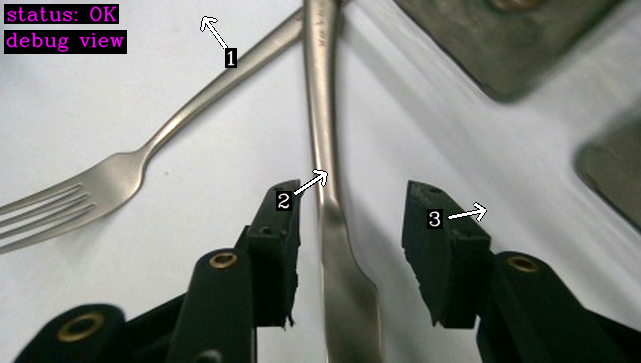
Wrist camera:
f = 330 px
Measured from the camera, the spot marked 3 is 13 cm away.
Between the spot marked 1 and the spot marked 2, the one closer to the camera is the spot marked 2.
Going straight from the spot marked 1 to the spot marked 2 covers 10 cm.
